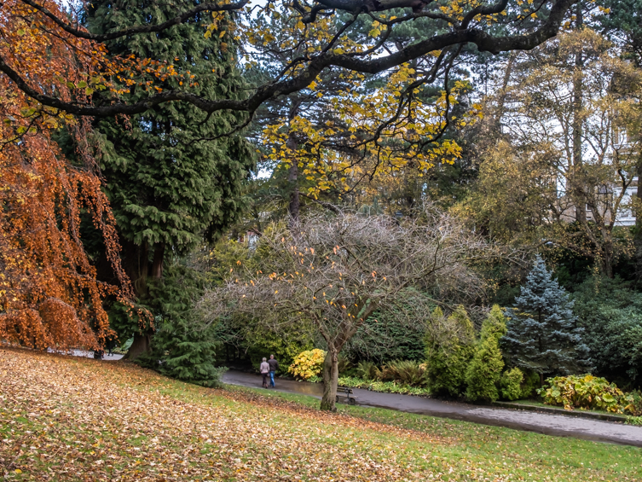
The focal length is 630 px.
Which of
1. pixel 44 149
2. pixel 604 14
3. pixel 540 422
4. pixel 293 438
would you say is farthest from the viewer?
pixel 604 14

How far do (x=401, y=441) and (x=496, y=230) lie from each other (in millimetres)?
13618

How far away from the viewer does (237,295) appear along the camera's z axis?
13.4 meters

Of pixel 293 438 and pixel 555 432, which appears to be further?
pixel 555 432

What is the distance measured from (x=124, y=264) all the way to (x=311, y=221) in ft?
17.8

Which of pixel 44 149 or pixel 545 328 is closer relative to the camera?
pixel 44 149

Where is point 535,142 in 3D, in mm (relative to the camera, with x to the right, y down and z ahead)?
(7768, -3544, 22319)

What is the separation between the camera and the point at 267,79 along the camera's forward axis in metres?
23.9

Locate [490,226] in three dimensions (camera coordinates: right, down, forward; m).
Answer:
(6.19, -0.53, 22.62)

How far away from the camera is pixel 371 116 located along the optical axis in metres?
7.13

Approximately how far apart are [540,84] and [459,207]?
5293 millimetres

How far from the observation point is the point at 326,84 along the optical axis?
84.6 ft

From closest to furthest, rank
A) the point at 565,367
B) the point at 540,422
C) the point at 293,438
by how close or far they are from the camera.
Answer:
the point at 293,438
the point at 540,422
the point at 565,367

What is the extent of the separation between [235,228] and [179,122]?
28.1 ft

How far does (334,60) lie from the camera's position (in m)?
5.12

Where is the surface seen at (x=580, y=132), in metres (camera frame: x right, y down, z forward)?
(8.97, -3.75, 21.27)

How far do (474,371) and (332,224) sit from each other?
7.64m

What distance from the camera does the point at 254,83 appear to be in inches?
897

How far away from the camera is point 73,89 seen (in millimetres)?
11532

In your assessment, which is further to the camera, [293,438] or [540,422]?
[540,422]

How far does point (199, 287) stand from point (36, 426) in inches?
408

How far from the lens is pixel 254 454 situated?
7597mm

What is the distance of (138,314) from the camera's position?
15.5 m
